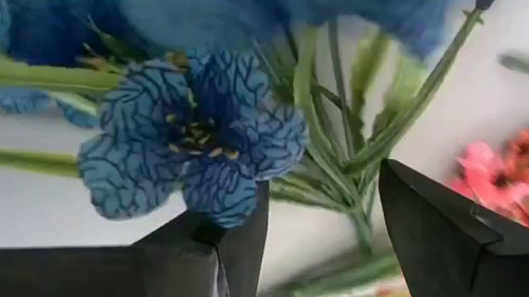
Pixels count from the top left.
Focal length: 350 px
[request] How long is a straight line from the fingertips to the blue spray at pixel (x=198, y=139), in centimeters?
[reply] 5.3 cm.
